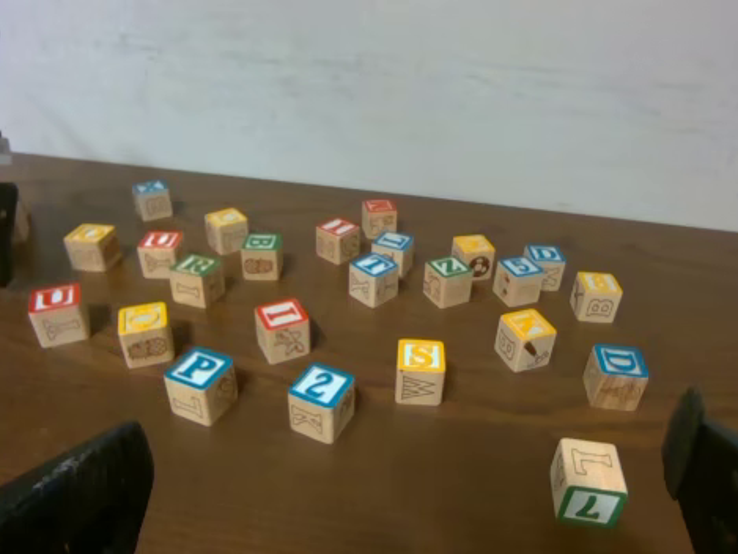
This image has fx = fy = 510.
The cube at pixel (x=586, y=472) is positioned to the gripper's right.
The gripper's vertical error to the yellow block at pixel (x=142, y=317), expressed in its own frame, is 0.092 m down.
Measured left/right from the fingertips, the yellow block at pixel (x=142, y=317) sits 0.177 m left.
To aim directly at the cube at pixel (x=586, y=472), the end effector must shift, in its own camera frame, down.
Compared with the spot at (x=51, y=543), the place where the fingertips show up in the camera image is higher.
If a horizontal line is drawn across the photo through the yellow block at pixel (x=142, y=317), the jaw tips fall below it.
